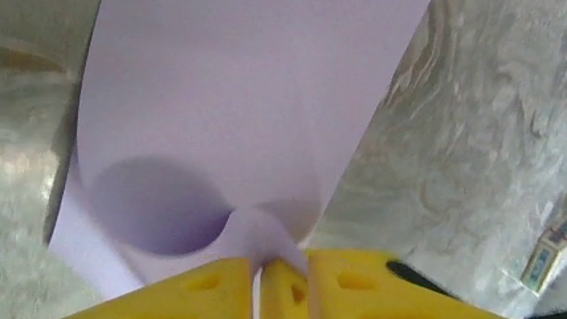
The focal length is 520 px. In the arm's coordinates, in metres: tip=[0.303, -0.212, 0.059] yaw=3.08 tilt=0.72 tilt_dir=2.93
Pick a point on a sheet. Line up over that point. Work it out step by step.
Sheet: pixel (251, 36)
Spot straight below the gripper: (151, 163)
Error right in the image ≈ 0.030 m
Error up in the image ≈ 0.025 m
Image right, in the arm's axes = (cos(yaw), sin(yaw)) = (cos(3.08), sin(3.08)) = (-0.998, 0.062)
Image up, in the arm's axes = (-sin(yaw), cos(yaw)) = (-0.062, -0.998)
Move = error right × image right + error up × image up = 0.030 × (-0.998, 0.062) + 0.025 × (-0.062, -0.998) = (-0.031, -0.023) m
Goal = tip + move = (0.303, -0.212) + (-0.031, -0.023) = (0.272, -0.235) m
Distance to move = √((-0.031)² + (-0.023)²) = 0.039 m
Lined up to begin with (within 0.02 m)? 0.039 ≥ 0.02, so no
